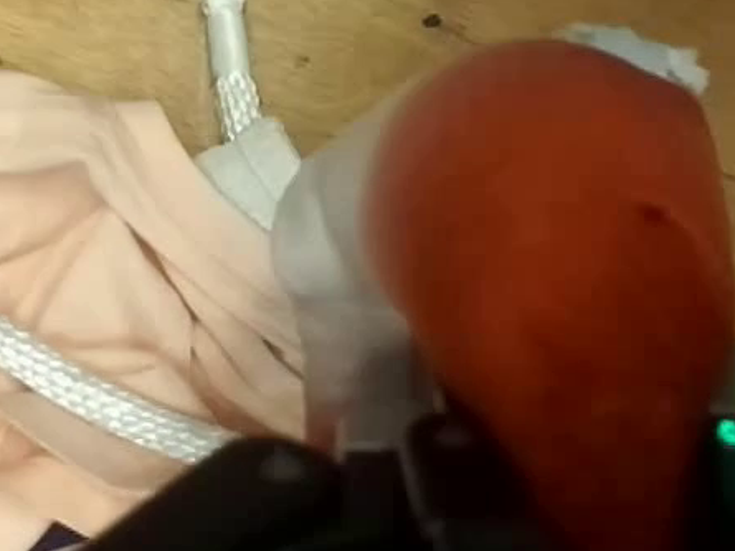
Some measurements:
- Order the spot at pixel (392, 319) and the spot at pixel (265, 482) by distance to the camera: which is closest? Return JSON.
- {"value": "spot at pixel (265, 482)"}
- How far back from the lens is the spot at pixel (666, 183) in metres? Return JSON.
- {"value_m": 0.133}
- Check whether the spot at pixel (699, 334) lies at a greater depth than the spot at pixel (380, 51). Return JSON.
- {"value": false}
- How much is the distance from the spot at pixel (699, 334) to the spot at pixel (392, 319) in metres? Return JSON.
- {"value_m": 0.034}
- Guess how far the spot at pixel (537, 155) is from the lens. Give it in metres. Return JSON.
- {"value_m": 0.132}
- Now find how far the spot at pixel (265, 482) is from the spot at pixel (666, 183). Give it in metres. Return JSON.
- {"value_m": 0.054}
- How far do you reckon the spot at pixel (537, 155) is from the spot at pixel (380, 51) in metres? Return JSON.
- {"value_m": 0.289}
